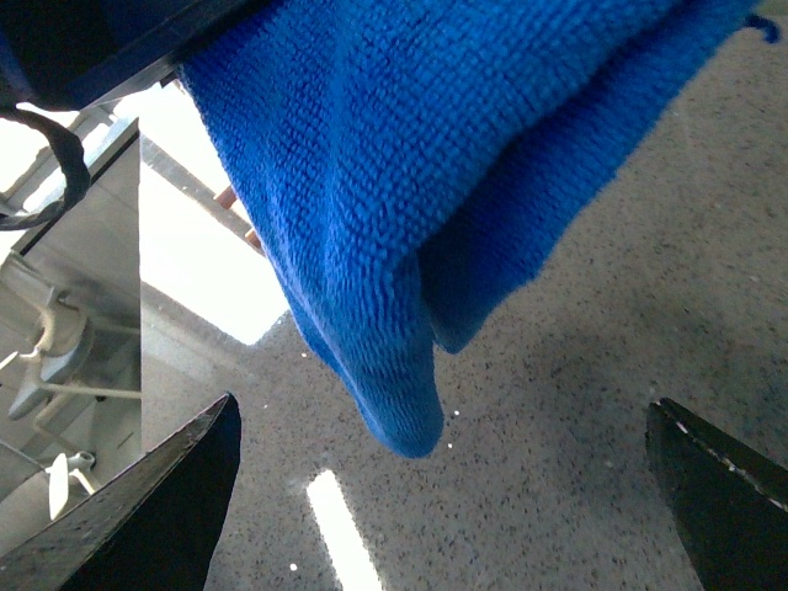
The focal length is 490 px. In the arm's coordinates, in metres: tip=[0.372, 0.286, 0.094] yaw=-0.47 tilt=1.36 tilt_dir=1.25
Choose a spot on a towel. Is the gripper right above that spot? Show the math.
Towel: pixel (414, 147)
Where the gripper would land: below the image
Gap right in the image ≈ 0.024 m
Gap up in the image ≈ 0.016 m
Image right, in the arm's axes = (cos(yaw), sin(yaw)) = (cos(-0.47), sin(-0.47)) = (0.892, -0.453)
Image up, in the arm's axes = (-sin(yaw), cos(yaw)) = (0.453, 0.892)
Move = gap right × image right + gap up × image up = 0.024 × (0.892, -0.453) + 0.016 × (0.453, 0.892) = (0.029, 0.003) m
New position = tip + move = (0.372, 0.286) + (0.029, 0.003) = (0.401, 0.289) m
Length of the move = √(0.029² + 0.003²) = 0.029 m
Lined up (within 0.02 m)? 0.029 ≥ 0.02, so no
